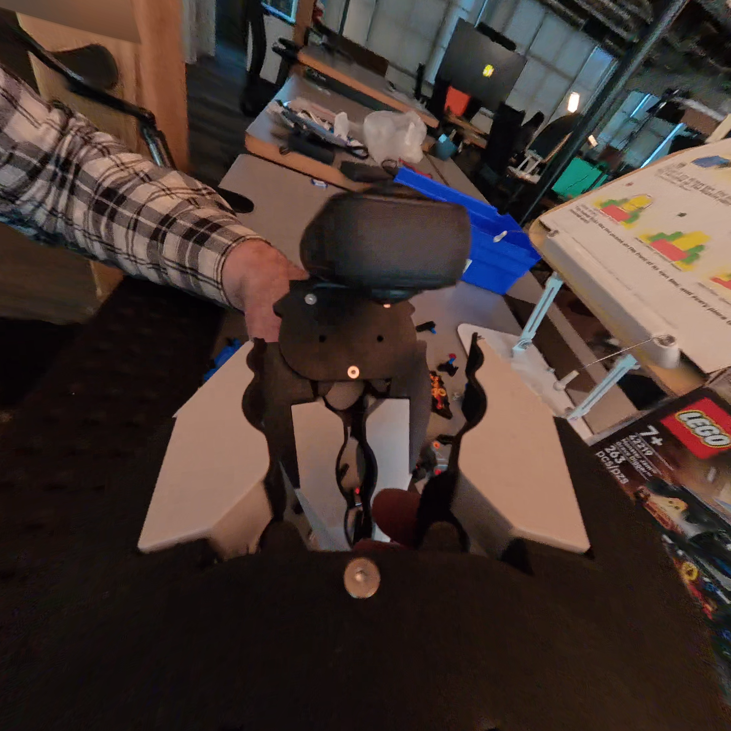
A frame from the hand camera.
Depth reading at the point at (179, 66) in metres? Depth: 0.59 m.
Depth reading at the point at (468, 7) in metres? Depth: 4.93 m.
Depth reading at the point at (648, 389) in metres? Depth: 1.56 m.
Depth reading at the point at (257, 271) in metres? Depth: 0.23 m.
